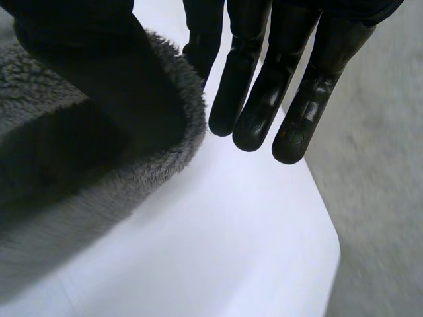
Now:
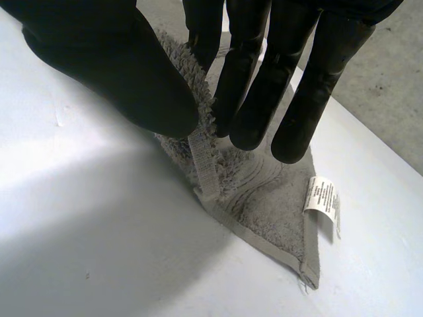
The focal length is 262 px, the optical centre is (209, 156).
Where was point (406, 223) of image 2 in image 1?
[237, 195]
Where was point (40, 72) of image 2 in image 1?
out of view
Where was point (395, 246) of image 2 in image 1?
[202, 215]
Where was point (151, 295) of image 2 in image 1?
out of view
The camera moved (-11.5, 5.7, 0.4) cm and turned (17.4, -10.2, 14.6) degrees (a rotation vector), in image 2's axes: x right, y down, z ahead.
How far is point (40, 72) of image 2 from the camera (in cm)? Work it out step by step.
In image 1: out of view, so can't triangulate
Depth ≈ 18.1 cm
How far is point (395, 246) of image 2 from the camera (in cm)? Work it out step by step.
In image 1: (202, 215)
Lens distortion: small
Without the rotation = (202, 215) rotated by (-17.4, 10.2, -14.6) degrees = (280, 302)
Disparity in x = 280 − 395 = -115 px
Pixels from centre = 280 − 209 = 71 px
Depth = (focal length × move right − pixels from centre × move ahead) / disparity = (262 × (-11.5) − 71 × 0.4) / (-115) = (-3013 − 28.4) / (-115) = -3041.4 / (-115) = 26.4 cm
